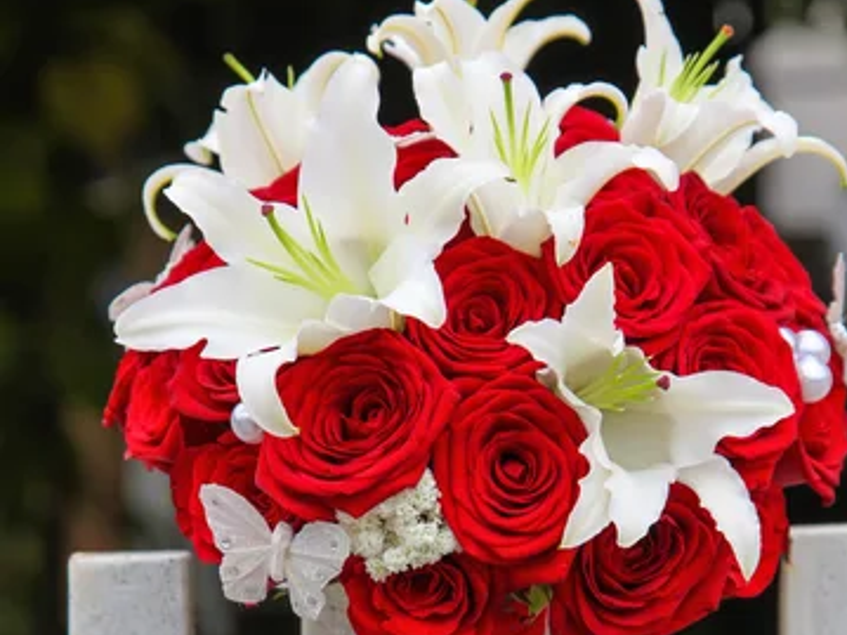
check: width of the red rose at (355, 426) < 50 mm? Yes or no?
no

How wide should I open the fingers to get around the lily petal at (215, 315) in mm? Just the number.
32

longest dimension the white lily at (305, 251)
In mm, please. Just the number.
136

